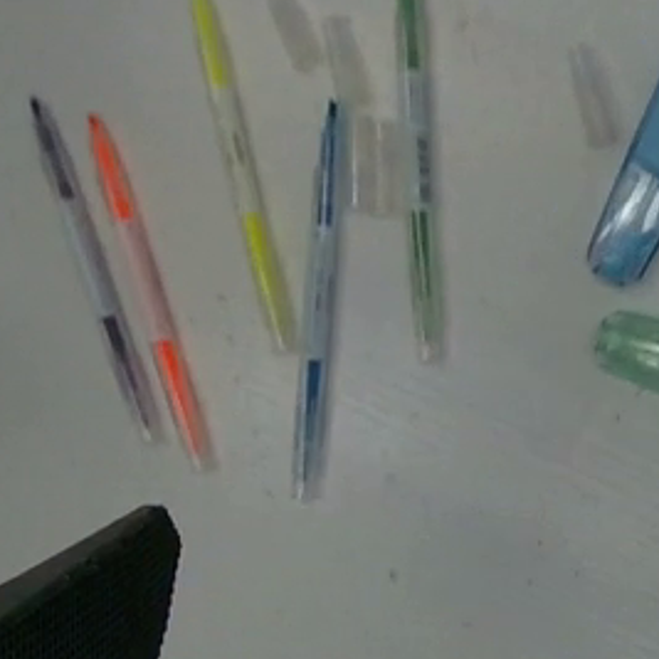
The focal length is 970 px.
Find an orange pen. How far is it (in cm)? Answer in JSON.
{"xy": [112, 174], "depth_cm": 37.2}
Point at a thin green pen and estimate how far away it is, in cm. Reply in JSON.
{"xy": [408, 1], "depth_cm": 33.6}
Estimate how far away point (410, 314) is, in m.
0.346
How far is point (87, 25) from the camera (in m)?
0.375
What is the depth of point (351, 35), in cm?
34.5
